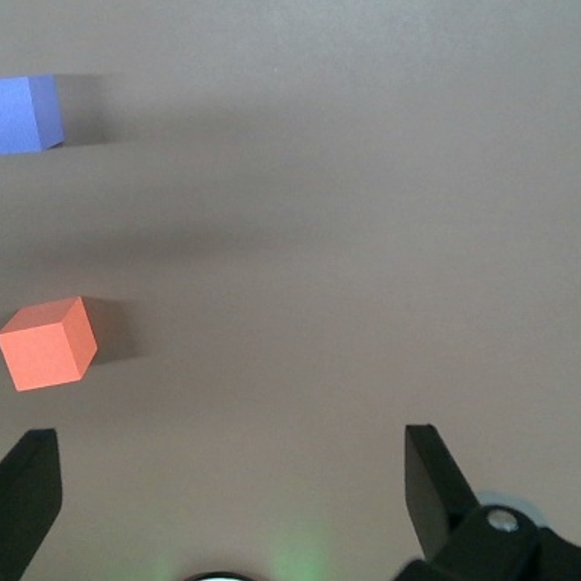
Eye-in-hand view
Operator: If the orange block seen at (47,342) were pushed sideways toward the image's nearest edge, would it go right or left? Answer in JSON.
Robot: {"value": "left"}
Operator: In standard image coordinates, where y grows downward, which of the blue block seen at (11,114) or the orange block seen at (47,342) has the larger y value? Answer in JSON.
Robot: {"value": "the orange block"}
Operator: Where should a highlight box go to cover the blue block seen at (11,114), right or left? Answer in JSON.
Robot: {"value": "left"}
Operator: If you push the orange block seen at (47,342) toward the centre of the photo, on which side of it are you, right or left? Answer in JSON.
Robot: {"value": "left"}
